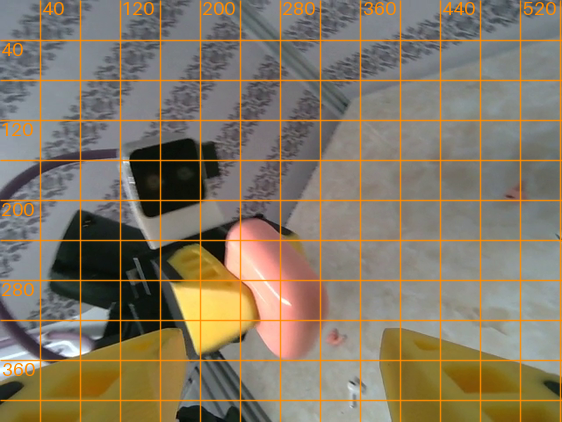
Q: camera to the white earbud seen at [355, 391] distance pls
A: In camera coordinates, the white earbud seen at [355, 391] has a depth of 461 mm.
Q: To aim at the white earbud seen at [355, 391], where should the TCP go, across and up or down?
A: Pointing the fingers straight at the white earbud seen at [355, 391] calls for a shift of 100 mm right and 342 mm down.
